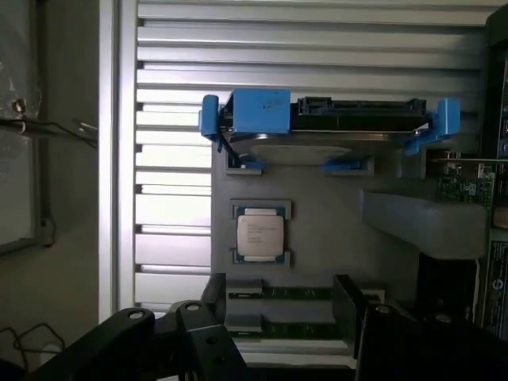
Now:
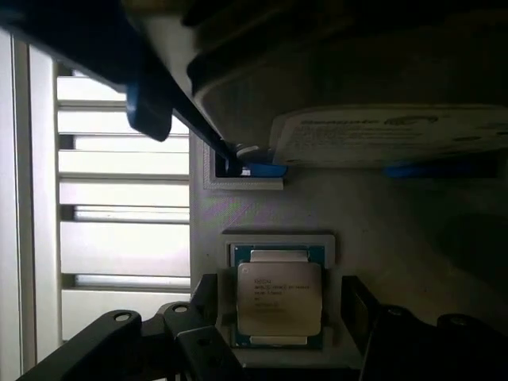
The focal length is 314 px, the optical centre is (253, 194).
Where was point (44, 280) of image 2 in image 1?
[125, 228]
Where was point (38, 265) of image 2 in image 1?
[121, 220]
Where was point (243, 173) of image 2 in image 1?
[241, 167]
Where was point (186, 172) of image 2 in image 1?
[209, 166]
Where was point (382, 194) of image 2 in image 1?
[319, 178]
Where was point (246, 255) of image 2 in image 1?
[242, 211]
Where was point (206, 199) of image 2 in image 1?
[221, 181]
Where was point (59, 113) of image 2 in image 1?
[137, 131]
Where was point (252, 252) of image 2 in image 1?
[246, 209]
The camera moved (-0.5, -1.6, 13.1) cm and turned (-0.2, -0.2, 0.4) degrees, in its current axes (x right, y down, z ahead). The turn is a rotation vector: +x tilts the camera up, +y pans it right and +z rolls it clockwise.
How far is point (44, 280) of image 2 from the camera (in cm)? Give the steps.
Match in image 1: (125, 228)
Lens distortion: small
Without the rotation = (125, 228) rotated by (0.2, 0.2, -0.4) degrees = (127, 228)
Shift in x = 127 − 44 = 83 px
Pixels from centre = 127 − 253 = -126 px
Depth = (focal length × move right − pixels from centre × move ahead) / shift = (314 × (-0.5) − (-126) × 13.1) / 83 = (-157 − (-1650.6)) / 83 = 1493.6 / 83 = 18.0 cm
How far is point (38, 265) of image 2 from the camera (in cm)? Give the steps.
Match in image 1: (121, 220)
Lens distortion: small
Without the rotation = (121, 220) rotated by (0.2, 0.2, -0.4) degrees = (123, 220)
Shift in x = 123 − 38 = 85 px
Pixels from centre = 123 − 253 = -130 px
Depth = (focal length × move right − pixels from centre × move ahead) / shift = (314 × (-0.5) − (-130) × 13.1) / 85 = (-157 − (-1703)) / 85 = 1546 / 85 = 18.2 cm
